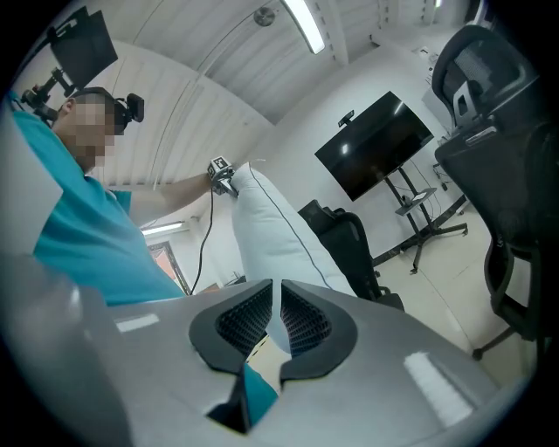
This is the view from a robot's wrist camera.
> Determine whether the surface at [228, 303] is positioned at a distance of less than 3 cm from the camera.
no
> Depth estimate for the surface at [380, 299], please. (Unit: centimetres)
31.9 cm
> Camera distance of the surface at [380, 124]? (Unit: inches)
39.7 in
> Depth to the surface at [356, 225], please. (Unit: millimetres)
541 mm
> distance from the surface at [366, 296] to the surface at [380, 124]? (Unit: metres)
1.623 m
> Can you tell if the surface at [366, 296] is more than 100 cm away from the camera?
no
